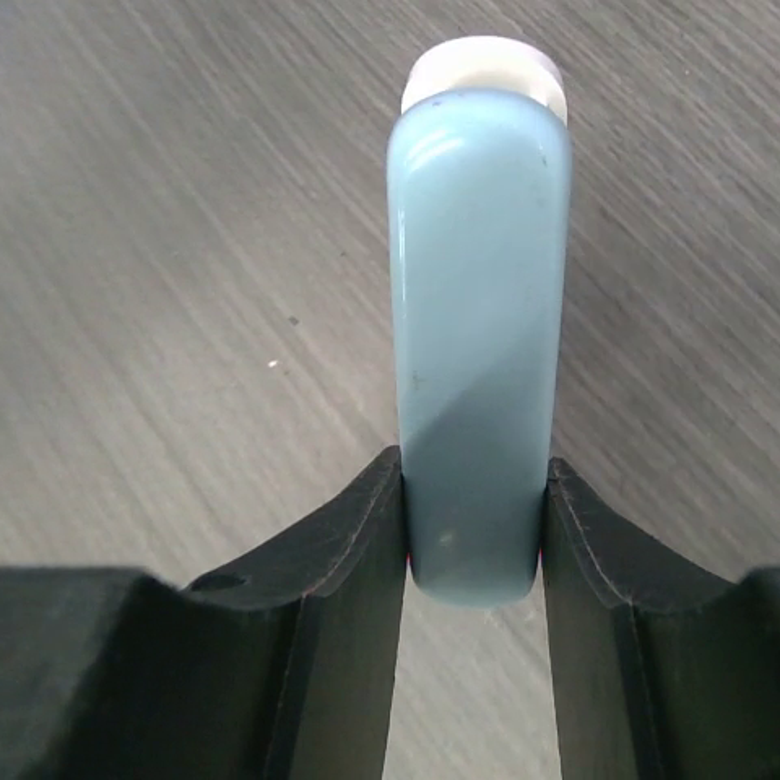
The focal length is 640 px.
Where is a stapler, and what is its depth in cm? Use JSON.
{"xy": [476, 325], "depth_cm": 10.4}
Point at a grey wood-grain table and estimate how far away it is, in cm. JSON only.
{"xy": [160, 244], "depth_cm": 24.7}
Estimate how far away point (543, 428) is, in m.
0.114
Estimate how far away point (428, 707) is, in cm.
20.7
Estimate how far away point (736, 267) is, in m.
0.183
